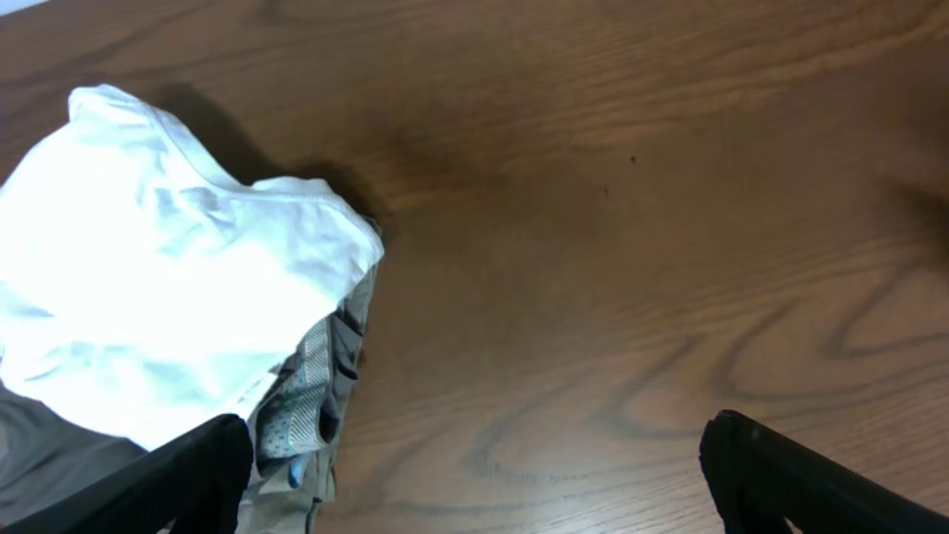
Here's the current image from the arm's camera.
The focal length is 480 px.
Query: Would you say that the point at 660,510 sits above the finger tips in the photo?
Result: No
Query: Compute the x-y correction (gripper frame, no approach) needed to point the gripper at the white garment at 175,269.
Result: Left 197 mm, down 66 mm
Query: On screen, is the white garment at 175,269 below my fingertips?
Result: No
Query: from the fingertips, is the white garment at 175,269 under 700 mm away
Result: Yes
